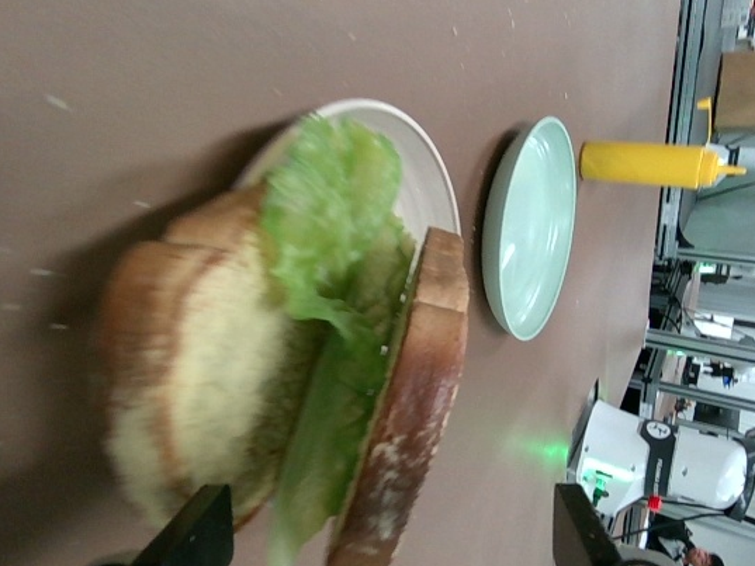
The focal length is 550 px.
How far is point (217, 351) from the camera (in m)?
0.152
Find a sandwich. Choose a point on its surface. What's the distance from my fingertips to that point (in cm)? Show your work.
Where the fingertips would meet: at (395, 495), depth ≈ 16.4 cm
Sandwich: at (281, 339), depth ≈ 18.1 cm
Ahead = object depth − fingertip depth = 18.1 − 16.4 = 1.7 cm
Right of the fingertips ≈ -3.9 cm
Down from the fingertips ≈ -4.6 cm
Total distance = √(ahead² + right² + down²) = √(1.7² + (-3.9)² + (-4.6)²) = 6.3 cm
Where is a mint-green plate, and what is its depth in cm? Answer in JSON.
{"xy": [529, 216], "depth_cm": 52.2}
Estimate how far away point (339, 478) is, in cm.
19.4
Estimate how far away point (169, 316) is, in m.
0.135
